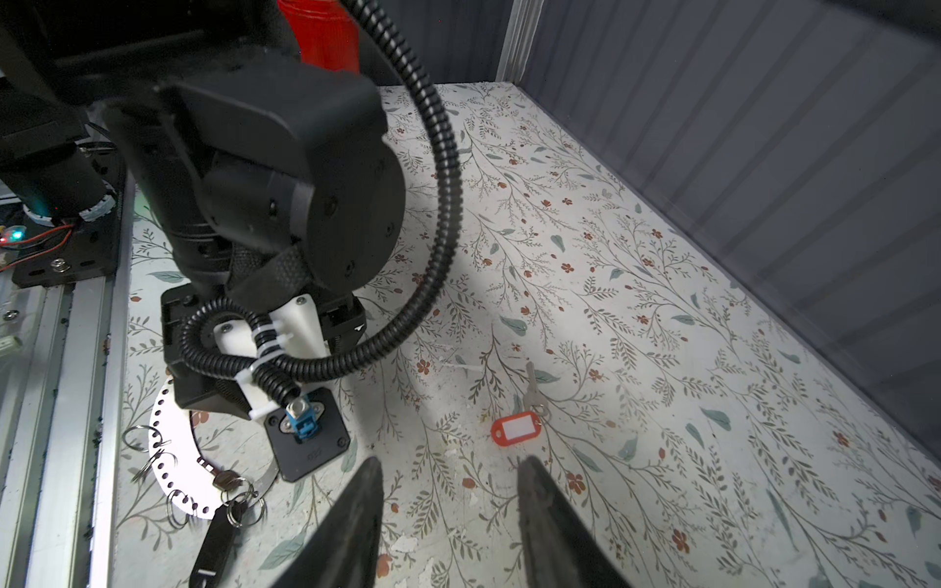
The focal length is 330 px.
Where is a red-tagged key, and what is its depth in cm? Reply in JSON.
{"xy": [517, 427], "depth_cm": 30.0}
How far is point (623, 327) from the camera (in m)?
0.395
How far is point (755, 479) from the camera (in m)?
0.311
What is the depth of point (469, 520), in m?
0.254
